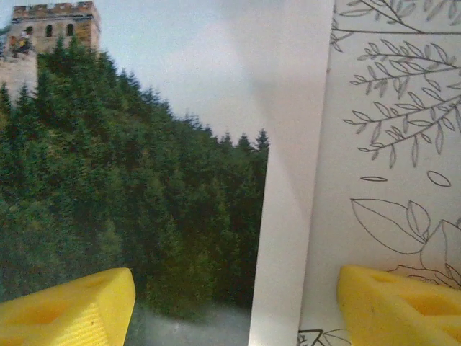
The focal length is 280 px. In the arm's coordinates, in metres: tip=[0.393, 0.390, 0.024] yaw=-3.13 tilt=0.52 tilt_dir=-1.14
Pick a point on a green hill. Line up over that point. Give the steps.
Green hill: pixel (129, 208)
Going straight down, the gripper lands at: (239, 274)
Error right in the picture ≈ -0.043 m
Error up in the picture ≈ 0.023 m
Picture right, in the arm's axes = (cos(yaw), sin(yaw)) = (cos(-3.13), sin(-3.13)) = (-1.000, -0.012)
Picture up, in the arm's axes = (-sin(yaw), cos(yaw)) = (0.012, -1.000)
Move = error right × picture right + error up × picture up = -0.043 × (-1.000, -0.012) + 0.023 × (0.012, -1.000) = (0.043, -0.022) m
New position = tip + move = (0.393, 0.390) + (0.043, -0.022) = (0.436, 0.368) m
Distance to move = √(0.043² + (-0.022)²) = 0.048 m
Lined up before moving (within 0.02 m)? 0.048 ≥ 0.02, so no
